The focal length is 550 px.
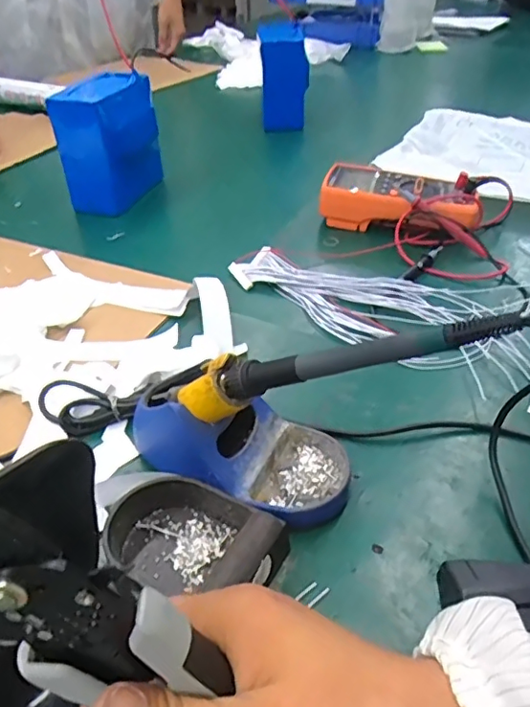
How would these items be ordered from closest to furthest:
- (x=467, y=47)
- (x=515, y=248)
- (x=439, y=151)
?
1. (x=515, y=248)
2. (x=439, y=151)
3. (x=467, y=47)

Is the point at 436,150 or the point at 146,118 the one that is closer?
the point at 146,118

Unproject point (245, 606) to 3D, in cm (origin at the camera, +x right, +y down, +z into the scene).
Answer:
(-0.7, 9.5, 20.6)

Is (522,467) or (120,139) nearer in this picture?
(522,467)

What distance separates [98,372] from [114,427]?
65mm

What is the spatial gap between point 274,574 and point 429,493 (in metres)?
0.123

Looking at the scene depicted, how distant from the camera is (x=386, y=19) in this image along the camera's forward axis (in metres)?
1.242

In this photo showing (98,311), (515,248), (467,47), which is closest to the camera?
(98,311)

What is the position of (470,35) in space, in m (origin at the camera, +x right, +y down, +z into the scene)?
(0.513, -0.792, 1.376)

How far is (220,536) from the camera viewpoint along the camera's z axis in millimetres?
348

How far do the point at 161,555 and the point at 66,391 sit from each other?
0.532 feet

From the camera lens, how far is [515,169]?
30.11 inches

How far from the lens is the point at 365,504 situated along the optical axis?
368 millimetres

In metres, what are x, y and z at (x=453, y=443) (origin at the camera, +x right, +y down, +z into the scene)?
(0.141, 0.067, 0.410)

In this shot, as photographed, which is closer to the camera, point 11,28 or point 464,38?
point 11,28

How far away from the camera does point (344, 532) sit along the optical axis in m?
0.351

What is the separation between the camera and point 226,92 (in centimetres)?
112.6

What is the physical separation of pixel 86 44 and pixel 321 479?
120.0cm

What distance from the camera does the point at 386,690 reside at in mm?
191

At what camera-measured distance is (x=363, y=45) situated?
1306 mm

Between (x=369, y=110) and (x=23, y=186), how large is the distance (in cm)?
72.8

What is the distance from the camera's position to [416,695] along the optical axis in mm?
195

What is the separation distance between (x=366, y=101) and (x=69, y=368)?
0.969 m
